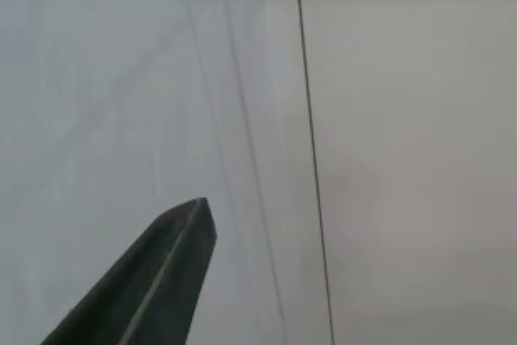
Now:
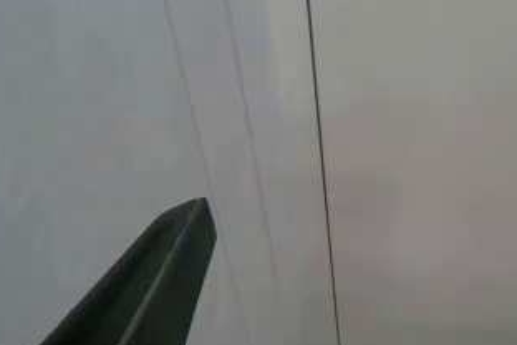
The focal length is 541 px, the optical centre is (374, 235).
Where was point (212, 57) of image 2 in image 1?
[248, 200]
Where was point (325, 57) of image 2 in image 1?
[323, 162]
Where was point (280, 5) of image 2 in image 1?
[289, 129]
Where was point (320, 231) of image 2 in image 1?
[320, 286]
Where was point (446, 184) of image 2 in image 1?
[420, 250]
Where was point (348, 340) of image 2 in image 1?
out of view
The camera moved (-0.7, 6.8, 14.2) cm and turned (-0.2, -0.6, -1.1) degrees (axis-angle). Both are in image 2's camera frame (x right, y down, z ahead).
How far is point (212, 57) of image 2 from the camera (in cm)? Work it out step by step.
In image 1: (248, 200)
Lens distortion: small
Without the rotation = (248, 200) rotated by (0.2, 0.6, 1.1) degrees = (255, 196)
Disparity in y = 196 - 57 = 139 px
Pixels from centre = 196 - 235 = -39 px
Depth = (focal length · move down - pixels from centre · move ahead) / disparity = (541 · 6.8 - (-39) · 14.2) / 139 = (3678.8 - (-553.8)) / 139 = 4232.6 / 139 = 30.5 cm
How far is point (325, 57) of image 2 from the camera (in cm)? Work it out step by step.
In image 1: (323, 162)
Lens distortion: small
Without the rotation = (323, 162) rotated by (0.2, 0.6, 1.1) degrees = (330, 159)
Disparity in y = 159 - 57 = 102 px
Pixels from centre = 159 - 235 = -76 px
Depth = (focal length · move down - pixels from centre · move ahead) / disparity = (541 · 6.8 - (-76) · 14.2) / 102 = (3678.8 - (-1079.2)) / 102 = 4758 / 102 = 46.6 cm
